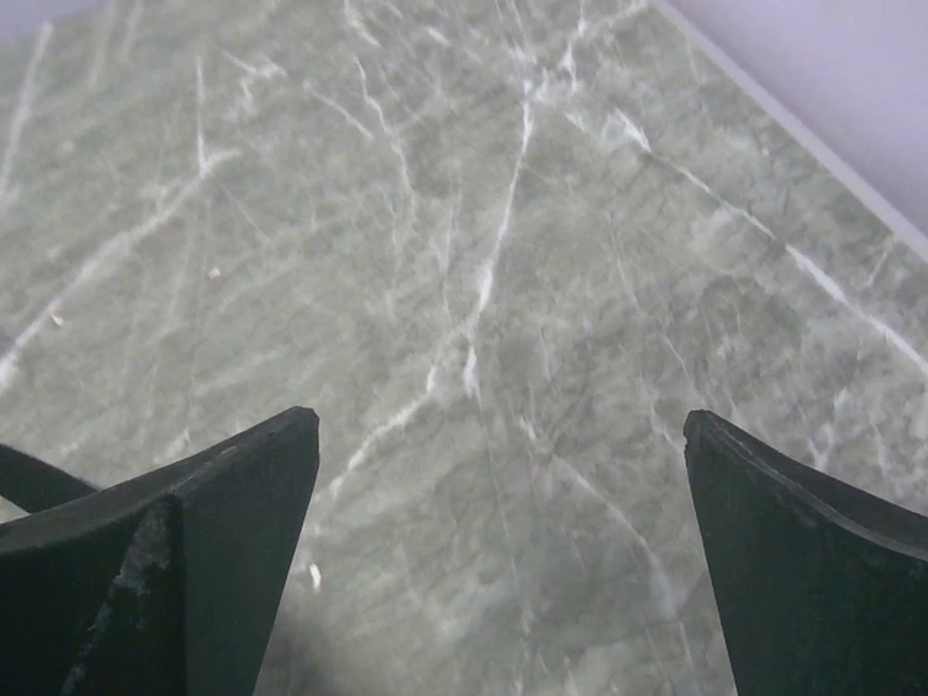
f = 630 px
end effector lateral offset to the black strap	left by 18.8 cm
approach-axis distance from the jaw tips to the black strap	3.5 cm
